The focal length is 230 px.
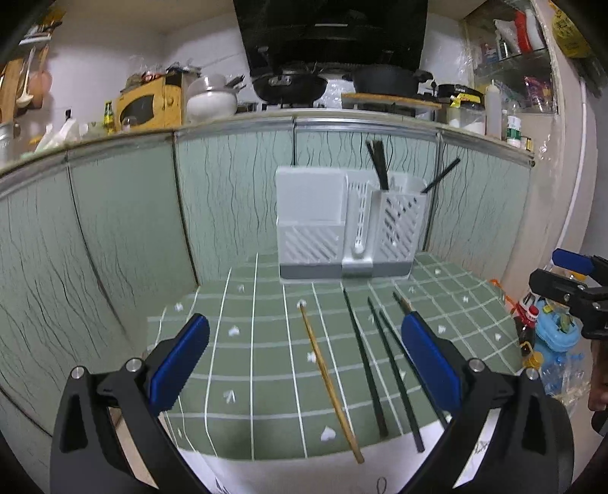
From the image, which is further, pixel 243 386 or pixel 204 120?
pixel 204 120

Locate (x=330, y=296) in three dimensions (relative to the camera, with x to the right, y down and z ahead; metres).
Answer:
(0.041, 0.069, 0.361)

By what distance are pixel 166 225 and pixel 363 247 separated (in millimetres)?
699

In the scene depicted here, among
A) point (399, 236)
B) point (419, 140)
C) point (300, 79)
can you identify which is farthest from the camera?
point (300, 79)

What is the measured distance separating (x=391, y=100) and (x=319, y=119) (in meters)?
0.328

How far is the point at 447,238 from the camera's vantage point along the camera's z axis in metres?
0.685

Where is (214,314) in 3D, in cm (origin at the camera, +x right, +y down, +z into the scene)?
(-13.0, 9.1, 31.6)

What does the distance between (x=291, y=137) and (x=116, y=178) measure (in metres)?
0.530

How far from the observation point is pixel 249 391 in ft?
0.702

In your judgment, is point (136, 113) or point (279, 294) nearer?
point (279, 294)

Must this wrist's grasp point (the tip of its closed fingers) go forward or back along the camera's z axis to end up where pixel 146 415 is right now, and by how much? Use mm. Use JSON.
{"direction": "back", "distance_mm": 88}

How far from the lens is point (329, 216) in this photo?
35.0 cm

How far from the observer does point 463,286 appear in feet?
1.231

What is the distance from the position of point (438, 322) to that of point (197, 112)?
86.1 centimetres

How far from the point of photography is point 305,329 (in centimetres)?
30.0

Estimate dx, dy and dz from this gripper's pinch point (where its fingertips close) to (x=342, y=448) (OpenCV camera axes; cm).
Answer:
(3.6, 14.9, 2.7)

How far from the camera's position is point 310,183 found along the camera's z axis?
0.335 metres

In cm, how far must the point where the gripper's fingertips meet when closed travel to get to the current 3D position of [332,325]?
19.0

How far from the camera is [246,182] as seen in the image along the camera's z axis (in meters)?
0.723

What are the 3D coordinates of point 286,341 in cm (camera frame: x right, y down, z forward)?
(-2.2, 11.3, 28.2)

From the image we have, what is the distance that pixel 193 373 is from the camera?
0.223m

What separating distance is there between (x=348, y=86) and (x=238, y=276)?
1132mm

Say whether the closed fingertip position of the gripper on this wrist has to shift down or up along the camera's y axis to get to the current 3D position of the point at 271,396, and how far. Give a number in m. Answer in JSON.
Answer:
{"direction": "down", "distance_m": 0.117}

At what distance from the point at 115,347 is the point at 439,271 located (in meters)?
0.869

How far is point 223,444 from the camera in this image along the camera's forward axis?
0.511 ft

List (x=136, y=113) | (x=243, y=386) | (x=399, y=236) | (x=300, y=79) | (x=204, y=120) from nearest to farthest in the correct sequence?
(x=243, y=386)
(x=399, y=236)
(x=204, y=120)
(x=300, y=79)
(x=136, y=113)

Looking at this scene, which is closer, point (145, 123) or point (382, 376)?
point (382, 376)
